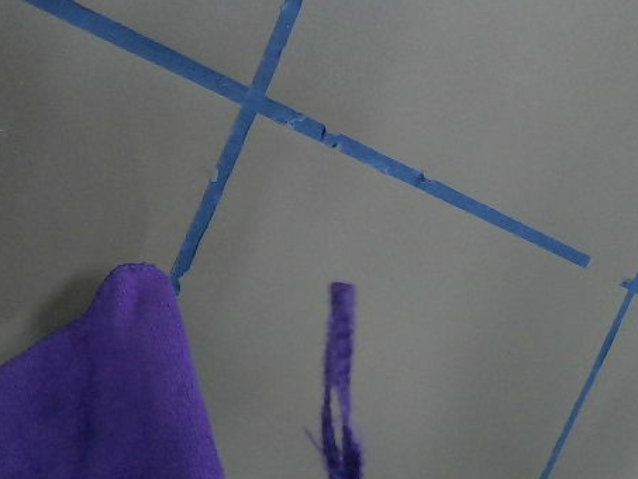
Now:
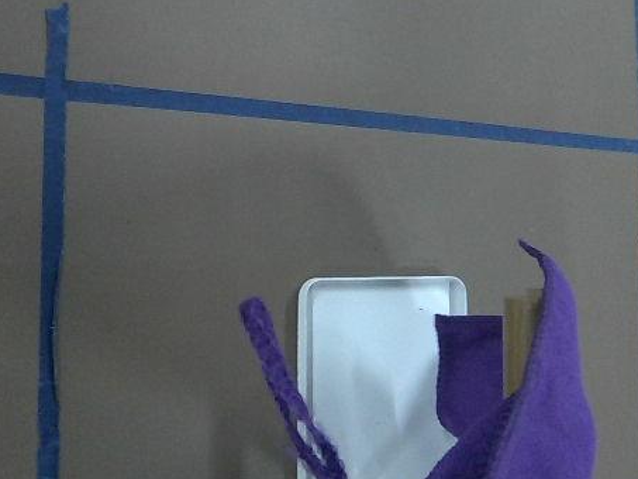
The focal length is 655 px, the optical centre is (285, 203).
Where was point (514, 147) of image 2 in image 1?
[14, 4]
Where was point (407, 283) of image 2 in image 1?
out of view
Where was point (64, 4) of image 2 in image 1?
out of view
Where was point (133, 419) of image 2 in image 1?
out of view
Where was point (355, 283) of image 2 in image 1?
out of view
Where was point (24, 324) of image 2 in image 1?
out of view
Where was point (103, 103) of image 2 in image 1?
out of view
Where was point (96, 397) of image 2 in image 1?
out of view
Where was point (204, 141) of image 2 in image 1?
out of view
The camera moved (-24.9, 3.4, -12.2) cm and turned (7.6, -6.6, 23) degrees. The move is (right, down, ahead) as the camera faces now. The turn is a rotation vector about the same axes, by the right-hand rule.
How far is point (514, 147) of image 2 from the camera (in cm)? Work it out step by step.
Same point in image 1: (14, 4)
Lens distortion: small
With the camera's turn undone = (14, 4) rotated by (-7.6, 6.6, -23) degrees = (66, 198)
Shift in x = 66 - 514 = -448 px
Pixels from centre = 66 - 285 = -219 px
Depth = (focal length · move right - pixels from centre · move ahead) / shift = (655 · (-24.9) - (-219) · (-12.2)) / (-448) = (-16309.5 - 2671.8) / (-448) = -18981.3 / (-448) = 42.4 cm
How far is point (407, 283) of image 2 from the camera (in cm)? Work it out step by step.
Same point in image 1: out of view, so can't triangulate
Estimated depth ≈ 38.3 cm
